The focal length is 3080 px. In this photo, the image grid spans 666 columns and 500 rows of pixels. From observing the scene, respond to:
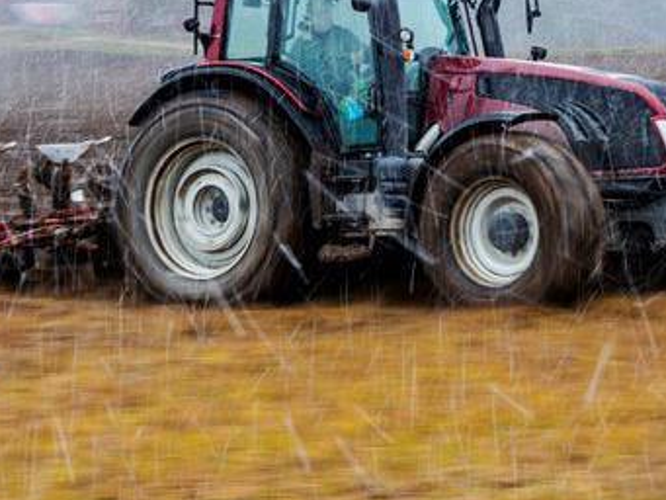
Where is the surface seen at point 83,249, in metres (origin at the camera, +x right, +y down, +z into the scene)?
(-1.52, -0.01, 18.76)

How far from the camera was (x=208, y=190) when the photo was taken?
17676 millimetres

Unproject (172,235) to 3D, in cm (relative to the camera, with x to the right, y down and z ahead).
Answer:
(-92, -8, 1775)

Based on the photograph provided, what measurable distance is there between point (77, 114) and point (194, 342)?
30.0 meters

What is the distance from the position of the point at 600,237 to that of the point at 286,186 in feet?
7.23

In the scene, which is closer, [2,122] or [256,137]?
[256,137]

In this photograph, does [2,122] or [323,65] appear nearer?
[323,65]

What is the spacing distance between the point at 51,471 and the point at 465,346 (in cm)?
428

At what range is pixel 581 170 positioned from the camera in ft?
49.4

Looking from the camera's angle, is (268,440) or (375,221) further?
(375,221)

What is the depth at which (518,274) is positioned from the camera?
15707 millimetres

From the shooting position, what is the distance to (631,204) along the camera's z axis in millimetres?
16279

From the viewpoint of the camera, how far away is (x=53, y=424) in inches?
437

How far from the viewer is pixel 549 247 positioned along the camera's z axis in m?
15.0

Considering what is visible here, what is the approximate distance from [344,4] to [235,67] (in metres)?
0.70

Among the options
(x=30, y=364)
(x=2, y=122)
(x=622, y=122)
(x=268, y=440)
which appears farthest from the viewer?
(x=2, y=122)

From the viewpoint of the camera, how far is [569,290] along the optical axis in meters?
15.0

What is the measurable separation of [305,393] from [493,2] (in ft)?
21.5

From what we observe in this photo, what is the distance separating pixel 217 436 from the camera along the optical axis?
10554mm

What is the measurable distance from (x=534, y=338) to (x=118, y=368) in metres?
1.94

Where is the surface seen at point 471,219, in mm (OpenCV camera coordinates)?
(716, -156, 15944)

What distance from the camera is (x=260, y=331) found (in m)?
15.2

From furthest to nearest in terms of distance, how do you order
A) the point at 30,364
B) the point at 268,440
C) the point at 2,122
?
1. the point at 2,122
2. the point at 30,364
3. the point at 268,440
